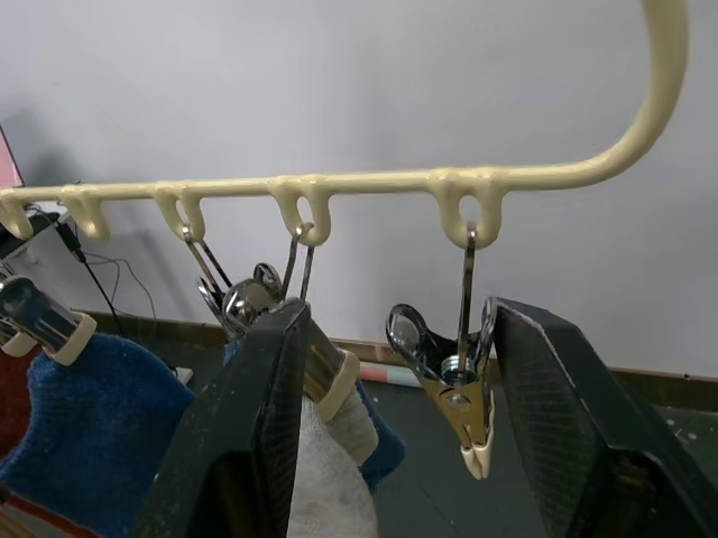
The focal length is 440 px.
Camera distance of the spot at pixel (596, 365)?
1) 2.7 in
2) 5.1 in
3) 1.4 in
1
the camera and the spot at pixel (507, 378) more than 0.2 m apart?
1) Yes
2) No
2
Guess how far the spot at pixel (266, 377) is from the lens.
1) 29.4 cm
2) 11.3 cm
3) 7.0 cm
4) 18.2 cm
3
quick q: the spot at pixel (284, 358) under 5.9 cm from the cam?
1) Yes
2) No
2
